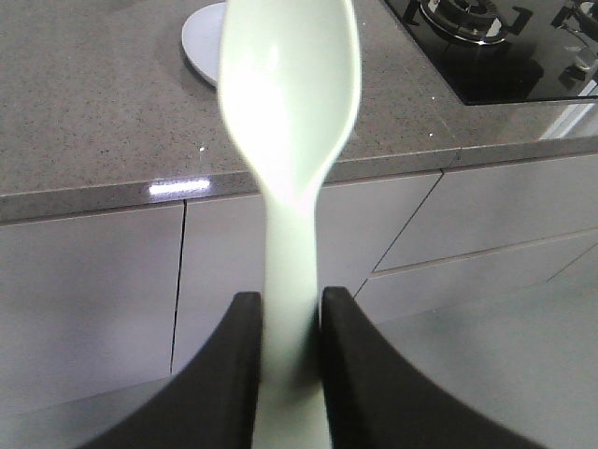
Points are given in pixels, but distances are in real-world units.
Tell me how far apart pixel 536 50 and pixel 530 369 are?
3.298 feet

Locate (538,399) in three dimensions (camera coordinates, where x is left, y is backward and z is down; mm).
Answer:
(-747, -1370, 581)

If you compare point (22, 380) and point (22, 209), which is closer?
point (22, 209)

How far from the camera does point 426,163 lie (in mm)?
662

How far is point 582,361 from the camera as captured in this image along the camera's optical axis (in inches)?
58.83

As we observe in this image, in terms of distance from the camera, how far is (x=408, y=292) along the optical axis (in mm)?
1133

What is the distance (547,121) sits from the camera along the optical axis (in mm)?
747

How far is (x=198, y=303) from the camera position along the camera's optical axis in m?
0.807

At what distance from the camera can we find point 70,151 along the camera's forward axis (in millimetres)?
506

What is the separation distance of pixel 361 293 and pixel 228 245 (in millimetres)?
453

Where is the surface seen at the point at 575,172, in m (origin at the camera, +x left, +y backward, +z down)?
(-0.536, -0.859, -0.059)

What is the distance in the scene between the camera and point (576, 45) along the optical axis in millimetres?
952

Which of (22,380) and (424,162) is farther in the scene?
(22,380)

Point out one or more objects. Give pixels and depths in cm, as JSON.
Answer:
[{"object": "spoon", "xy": [289, 113], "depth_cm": 13.3}]

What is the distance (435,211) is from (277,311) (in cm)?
76.0

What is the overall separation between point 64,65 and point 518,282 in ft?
4.363

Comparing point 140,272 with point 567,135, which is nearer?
point 140,272

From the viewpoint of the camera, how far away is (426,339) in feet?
4.614
